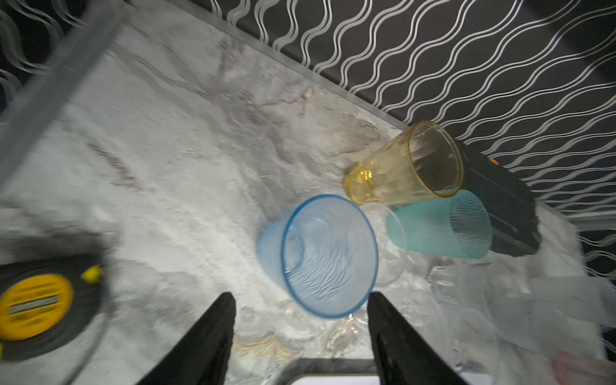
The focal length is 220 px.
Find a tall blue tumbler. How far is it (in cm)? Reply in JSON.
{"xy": [448, 227], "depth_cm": 25.7}
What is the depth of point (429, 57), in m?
0.346
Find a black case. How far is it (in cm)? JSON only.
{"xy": [505, 195], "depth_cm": 39.3}
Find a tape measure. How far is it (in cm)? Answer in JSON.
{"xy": [50, 290], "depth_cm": 17.2}
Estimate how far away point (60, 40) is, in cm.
28.0
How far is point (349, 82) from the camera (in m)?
0.415
